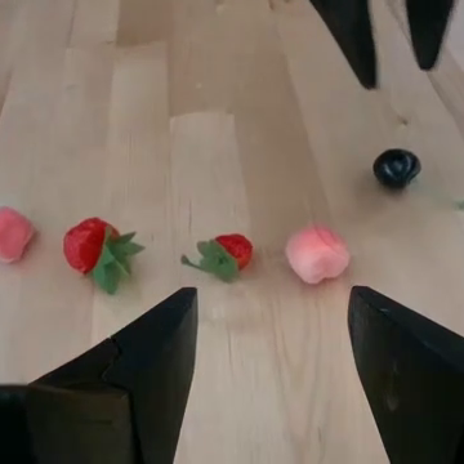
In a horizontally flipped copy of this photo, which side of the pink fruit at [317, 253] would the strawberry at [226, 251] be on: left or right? right
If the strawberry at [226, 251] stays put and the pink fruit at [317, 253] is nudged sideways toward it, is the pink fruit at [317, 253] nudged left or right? left
